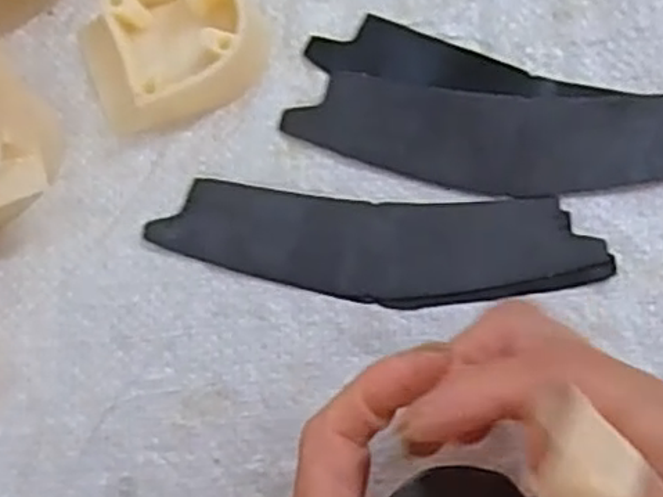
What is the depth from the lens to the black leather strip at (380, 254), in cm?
29.7
